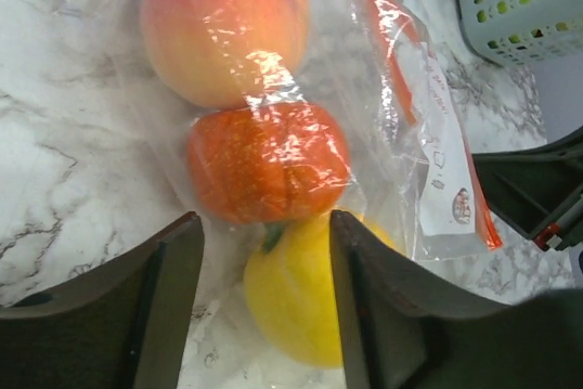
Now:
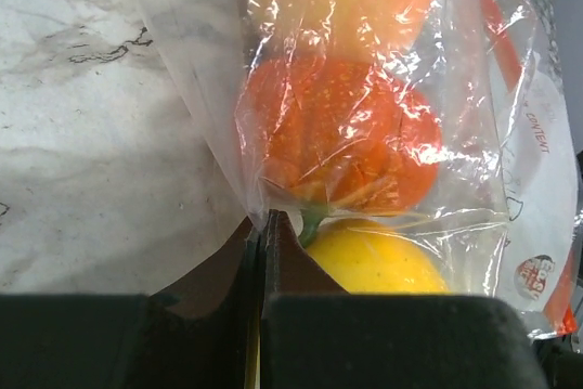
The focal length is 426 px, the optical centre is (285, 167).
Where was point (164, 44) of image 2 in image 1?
hidden
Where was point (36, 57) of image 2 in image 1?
[104, 69]
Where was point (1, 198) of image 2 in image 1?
[72, 156]
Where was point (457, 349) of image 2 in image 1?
on the gripper
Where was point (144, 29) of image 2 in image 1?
hidden
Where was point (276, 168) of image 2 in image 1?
moved
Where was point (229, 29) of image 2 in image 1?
hidden
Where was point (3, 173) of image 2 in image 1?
[75, 140]
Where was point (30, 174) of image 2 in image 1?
[92, 143]
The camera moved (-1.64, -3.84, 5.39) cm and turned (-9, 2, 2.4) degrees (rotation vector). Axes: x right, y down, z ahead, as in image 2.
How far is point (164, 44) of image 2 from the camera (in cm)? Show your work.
Same point in image 1: hidden, so can't triangulate
Estimated depth ~ 16.3 cm
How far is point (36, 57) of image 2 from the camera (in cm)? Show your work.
Same point in image 1: (104, 69)
Lens distortion: small
Without the rotation = (104, 69) rotated by (9, -2, -2.4) degrees = (71, 2)
Parallax in y = 2 - 57 = -55 px
Pixels from centre = 2 - 167 = -165 px
Depth = (focal length * move down - pixels from centre * move ahead) / parallax = (426 * (-3.84) - (-165) * 5.39) / (-55) = (-1635.84 - (-889.35)) / (-55) = -746.49 / (-55) = 13.6 cm
